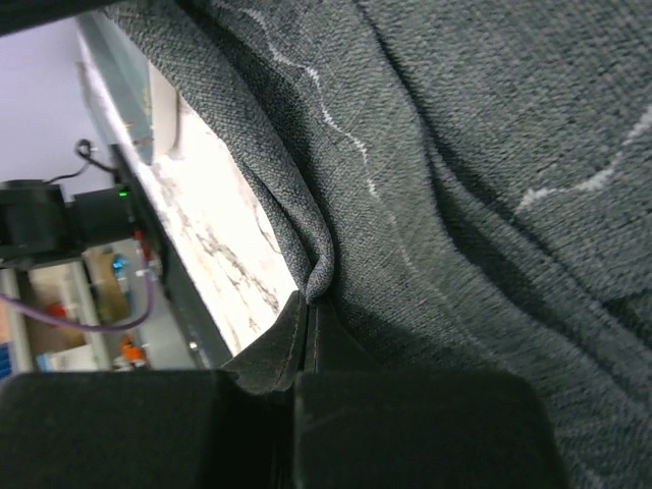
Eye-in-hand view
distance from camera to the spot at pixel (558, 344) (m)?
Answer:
0.081m.
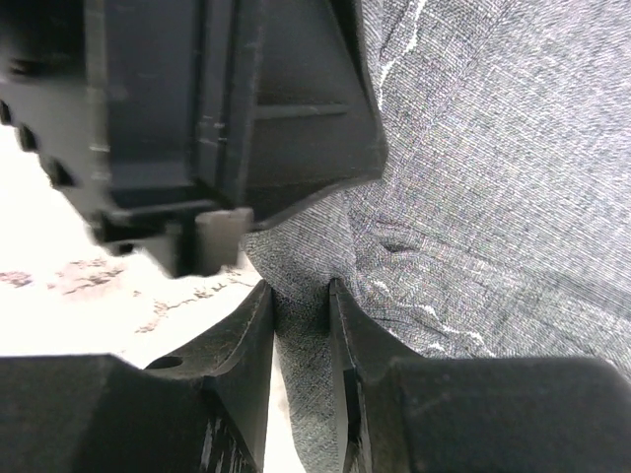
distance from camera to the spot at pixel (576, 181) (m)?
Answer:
0.148m.
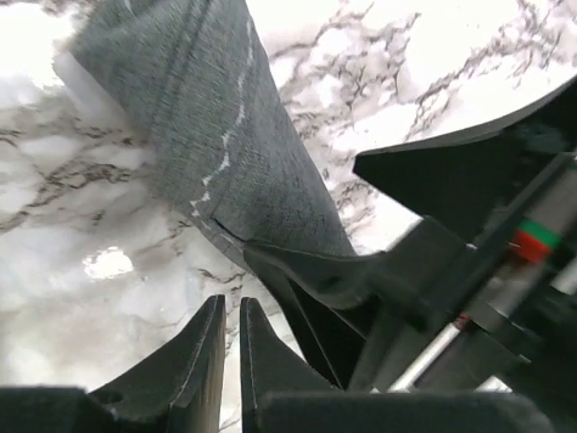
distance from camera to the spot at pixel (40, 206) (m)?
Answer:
0.190m.
